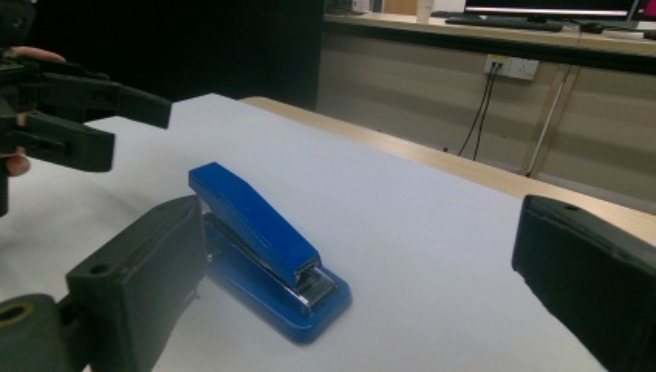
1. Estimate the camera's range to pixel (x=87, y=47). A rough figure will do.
28 inches.
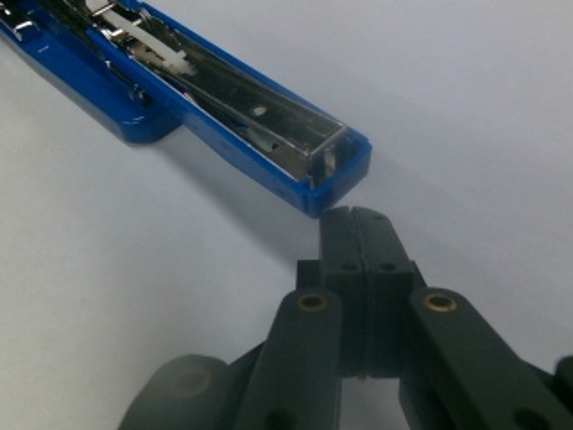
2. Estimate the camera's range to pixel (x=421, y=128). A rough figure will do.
6 inches.
